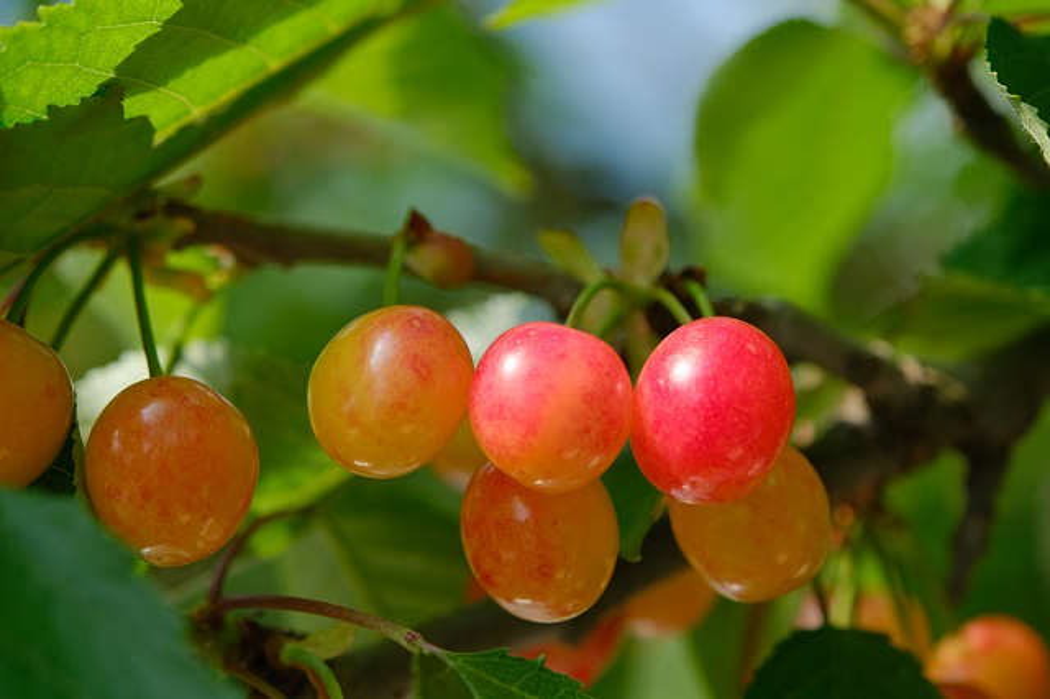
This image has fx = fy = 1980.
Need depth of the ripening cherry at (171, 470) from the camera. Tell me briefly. The ripening cherry at (171, 470) is at a depth of 8.6 in.
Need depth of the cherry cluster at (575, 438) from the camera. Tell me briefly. The cherry cluster at (575, 438) is at a depth of 8.5 in.
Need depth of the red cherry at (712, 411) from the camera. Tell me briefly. The red cherry at (712, 411) is at a depth of 8.5 in.
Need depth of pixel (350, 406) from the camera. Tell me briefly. Pixel (350, 406) is at a depth of 8.8 in.
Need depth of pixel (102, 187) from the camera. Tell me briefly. Pixel (102, 187) is at a depth of 9.7 in.
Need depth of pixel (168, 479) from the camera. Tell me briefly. Pixel (168, 479) is at a depth of 8.6 in.
